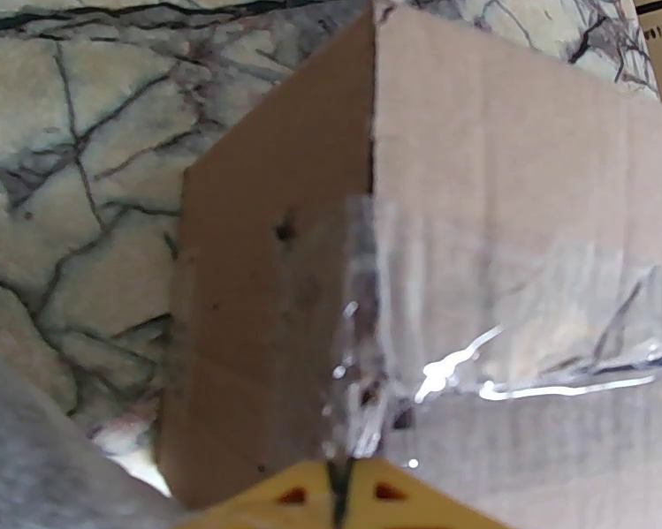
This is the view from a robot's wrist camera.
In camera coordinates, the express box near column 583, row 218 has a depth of 111 mm.
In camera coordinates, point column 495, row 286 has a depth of 100 mm.
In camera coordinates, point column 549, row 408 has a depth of 109 mm.
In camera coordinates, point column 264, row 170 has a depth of 131 mm.
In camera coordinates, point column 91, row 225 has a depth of 217 mm.
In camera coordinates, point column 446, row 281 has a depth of 95 mm.
